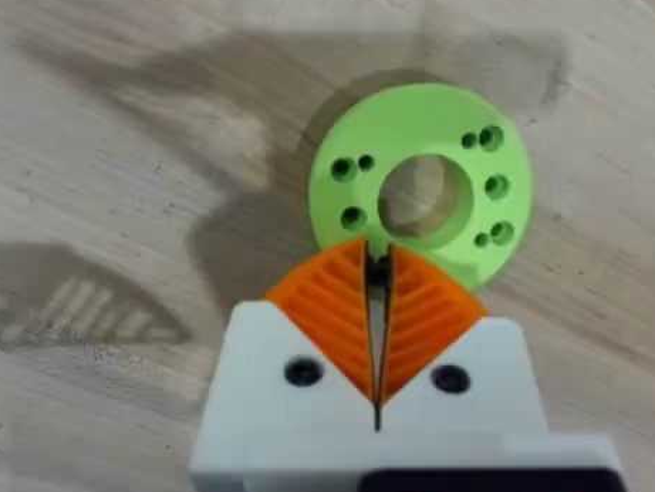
**Question:** Distance, the flat green disc located at 344,204 to pixel 566,344, in m?
**Answer:** 0.133

**Question:** Determine whether the flat green disc located at 344,204 is located at a distance greater than 0.3 m from the camera.
**Answer:** no

**Question:** Which one's further back, pixel 144,444 or pixel 490,10?
**Answer:** pixel 144,444

**Question:** Taking pixel 452,241 as the reference, how far behind it is pixel 566,344 in depth, in m?
**Answer:** 0.037

**Question:** Pixel 550,174 is how far from the camera, in m?
**Answer:** 0.219

**Question:** Tell me how far into the scene pixel 651,155 sits, measured from the camera. Answer in m.
**Answer:** 0.221

**Question:** Give the 3D distance separating pixel 490,10 and pixel 201,194. Answer in m.
**Answer:** 0.135

**Question:** Estimate how far from the lens pixel 201,194 is. Answer in m.
**Answer:** 0.208

